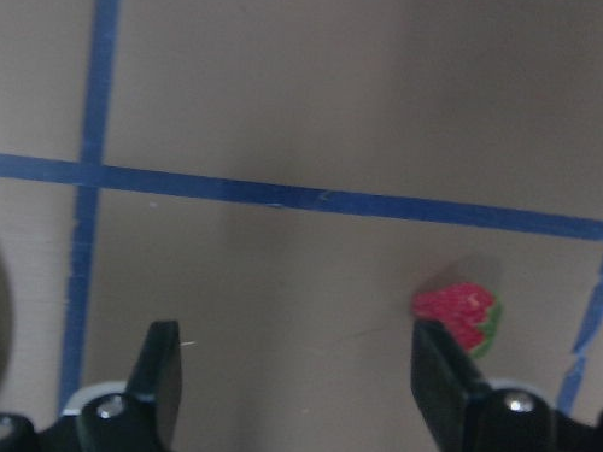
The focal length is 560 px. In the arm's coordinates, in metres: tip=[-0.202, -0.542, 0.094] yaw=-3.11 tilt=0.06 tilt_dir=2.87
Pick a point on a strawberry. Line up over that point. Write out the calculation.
Strawberry: pixel (467, 307)
Spot straight below the gripper: (274, 255)
Offset right in the image ≈ 0.080 m
Offset up in the image ≈ -0.021 m
Image right, in the arm's axes = (cos(yaw), sin(yaw)) = (cos(-3.11), sin(-3.11)) = (-1.000, -0.032)
Image up, in the arm's axes = (-sin(yaw), cos(yaw)) = (0.032, -1.000)
Move = offset right · image right + offset up · image up = 0.080 · (-1.000, -0.032) + (-0.021) · (0.032, -1.000) = (-0.081, 0.018) m
Goal = tip + move = (-0.202, -0.542) + (-0.081, 0.018) = (-0.283, -0.524) m
Distance to move = √((-0.081)² + 0.018²) = 0.083 m
Lined up before moving (within 0.02 m)? 0.083 ≥ 0.02, so no
